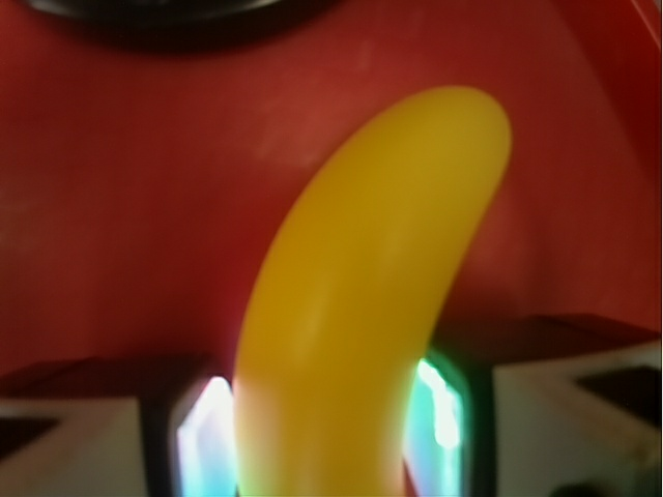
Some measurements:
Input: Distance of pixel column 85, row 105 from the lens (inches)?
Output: 2.7 inches.
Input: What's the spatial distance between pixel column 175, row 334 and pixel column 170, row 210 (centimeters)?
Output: 2.8 centimeters.
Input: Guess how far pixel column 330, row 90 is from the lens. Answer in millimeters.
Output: 75 millimeters.
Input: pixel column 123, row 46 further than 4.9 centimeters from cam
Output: Yes.
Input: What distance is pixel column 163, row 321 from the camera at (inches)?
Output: 3.0 inches.
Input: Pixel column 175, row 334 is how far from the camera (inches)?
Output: 3.0 inches.
